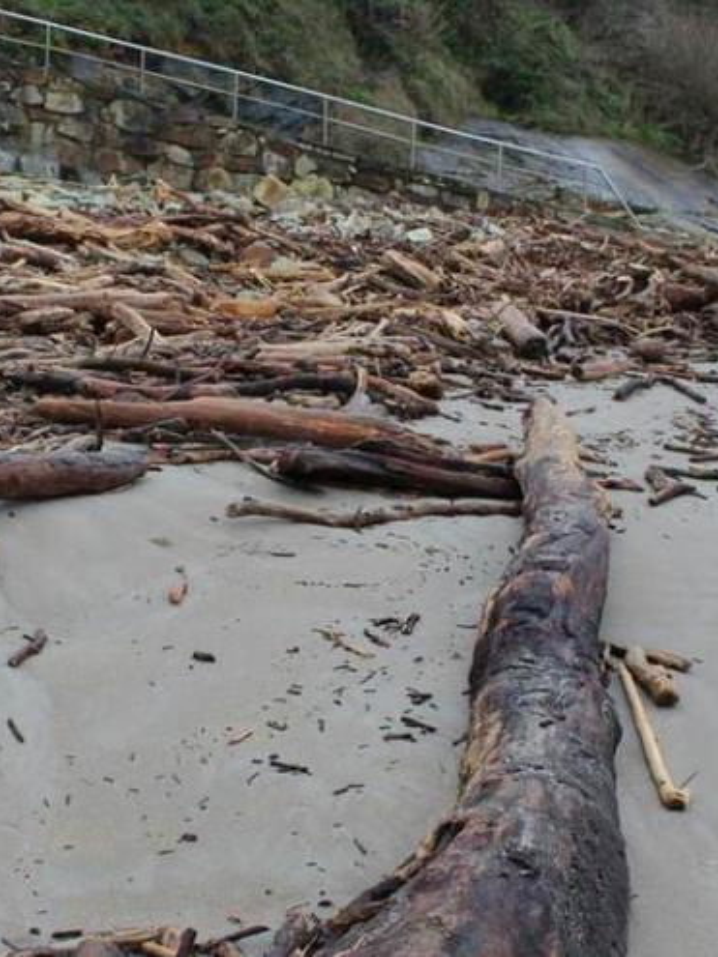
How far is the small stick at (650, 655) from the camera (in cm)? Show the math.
Edge pixels: (604, 644), (692, 666)
Real size ≈ 29.4 cm
Apparent size = √((692 - 604)² + (666 - 644)²) = 91 px
Focal length ≈ 1530 px
Depth = focal length · real size / apparent size = 1530 · 29.4 / 91 = 494.3 cm
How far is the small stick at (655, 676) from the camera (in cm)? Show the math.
Edge pixels: (628, 647), (677, 703)
Real size ≈ 22.9 cm
Apparent size = √((677 - 628)² + (703 - 647)²) = 74 px
Depth = focal length · real size / apparent size = 1530 · 22.9 / 74 = 473.5 cm
